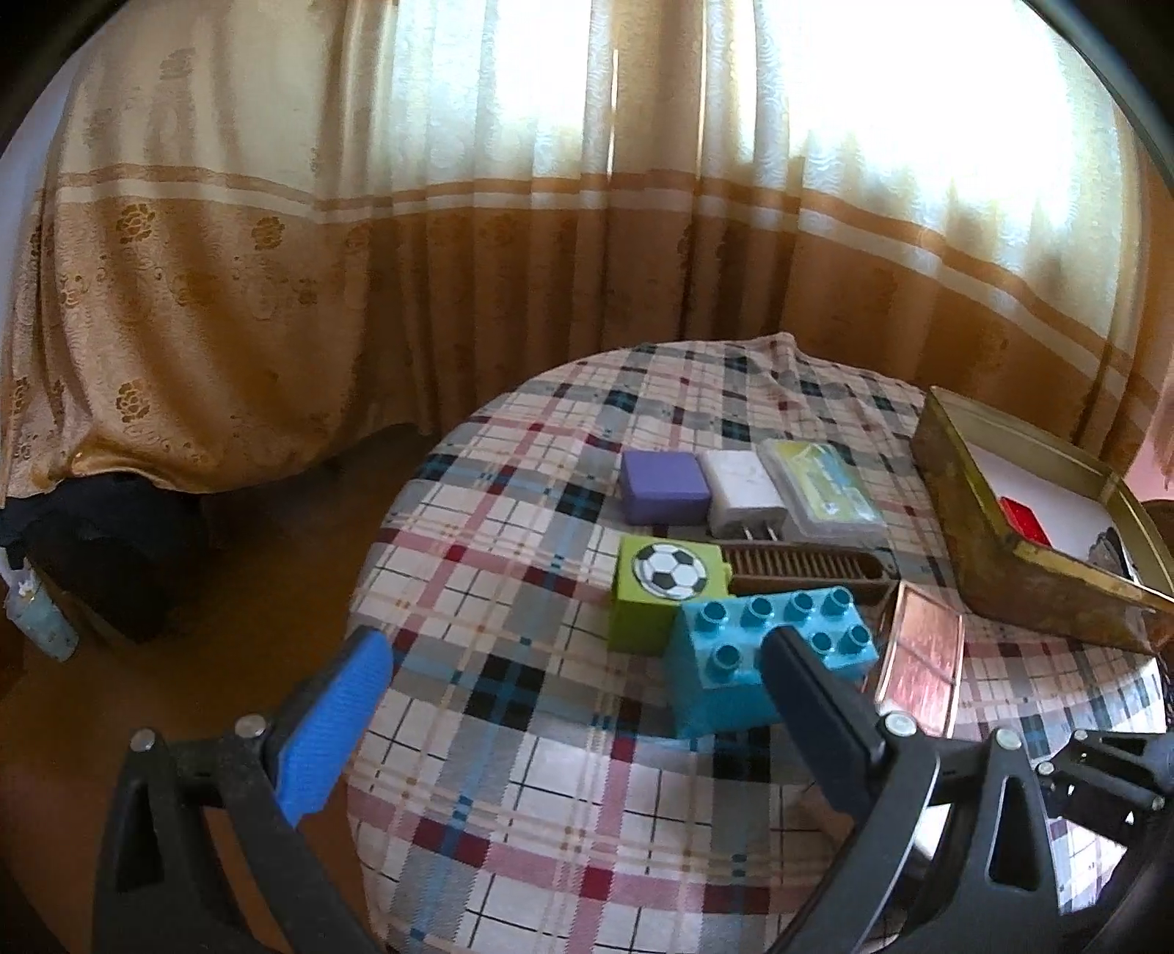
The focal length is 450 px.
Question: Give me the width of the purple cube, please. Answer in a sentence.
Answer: The real-world width of the purple cube is close to 4.2 centimeters.

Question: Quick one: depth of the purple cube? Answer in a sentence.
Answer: In this image, the depth of the purple cube is roughly 20.9 centimeters.

